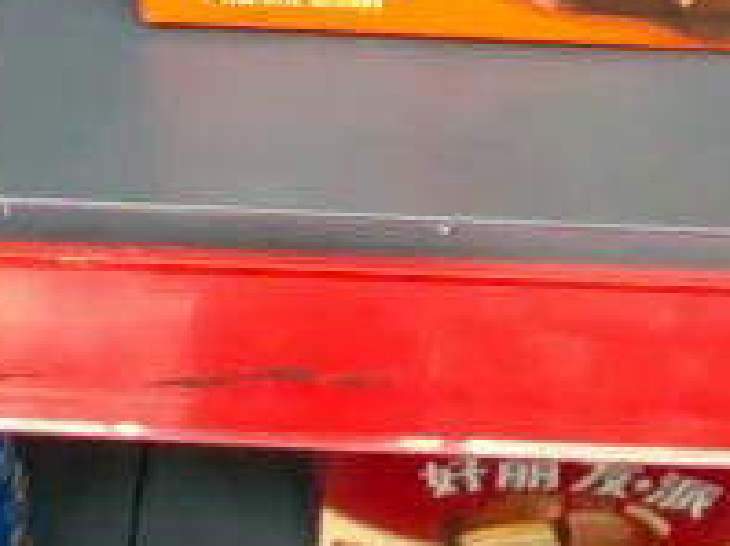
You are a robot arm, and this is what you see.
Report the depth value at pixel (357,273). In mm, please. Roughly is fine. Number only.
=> 240
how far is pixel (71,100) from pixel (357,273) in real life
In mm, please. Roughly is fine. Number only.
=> 77
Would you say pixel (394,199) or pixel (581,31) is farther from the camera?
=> pixel (581,31)
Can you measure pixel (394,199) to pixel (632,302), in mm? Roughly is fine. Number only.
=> 51
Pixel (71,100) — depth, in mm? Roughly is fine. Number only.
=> 260
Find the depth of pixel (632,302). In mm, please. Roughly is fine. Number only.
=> 245
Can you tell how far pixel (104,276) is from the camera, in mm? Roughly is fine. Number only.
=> 238
